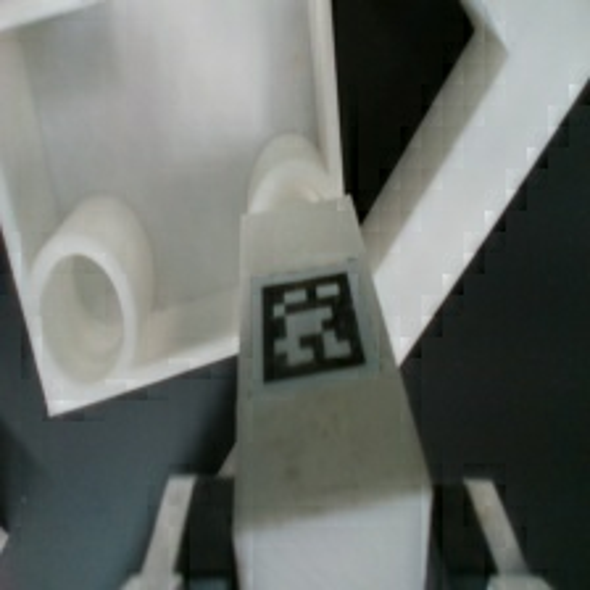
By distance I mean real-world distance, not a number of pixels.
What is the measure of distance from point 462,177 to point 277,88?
0.213 ft

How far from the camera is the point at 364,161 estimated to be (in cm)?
15.5

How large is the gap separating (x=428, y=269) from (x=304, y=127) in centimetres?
5.3

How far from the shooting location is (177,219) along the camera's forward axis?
16.1cm

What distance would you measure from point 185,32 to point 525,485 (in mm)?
180

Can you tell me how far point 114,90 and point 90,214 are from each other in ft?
0.088

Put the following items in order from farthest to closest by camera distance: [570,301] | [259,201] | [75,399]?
[570,301] → [75,399] → [259,201]

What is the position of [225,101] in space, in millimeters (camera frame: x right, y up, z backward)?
(-27, 39, -151)

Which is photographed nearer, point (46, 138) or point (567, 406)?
point (46, 138)

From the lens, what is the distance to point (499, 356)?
0.572ft

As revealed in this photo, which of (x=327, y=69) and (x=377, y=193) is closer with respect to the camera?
(x=327, y=69)

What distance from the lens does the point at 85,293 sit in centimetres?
15.8

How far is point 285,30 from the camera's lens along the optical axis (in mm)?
145

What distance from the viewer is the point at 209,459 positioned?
7.61 inches

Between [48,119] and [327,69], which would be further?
[48,119]

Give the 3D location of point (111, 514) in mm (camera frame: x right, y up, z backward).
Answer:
(-91, -62, -204)

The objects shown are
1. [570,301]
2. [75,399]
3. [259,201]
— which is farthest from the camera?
[570,301]

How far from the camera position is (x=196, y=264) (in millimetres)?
164

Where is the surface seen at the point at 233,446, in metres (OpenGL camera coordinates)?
(-0.030, -0.040, -0.191)

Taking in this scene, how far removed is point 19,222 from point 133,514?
10.1 centimetres

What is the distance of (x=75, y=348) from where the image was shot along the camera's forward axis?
0.488 feet

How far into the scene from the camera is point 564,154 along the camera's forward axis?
153 mm
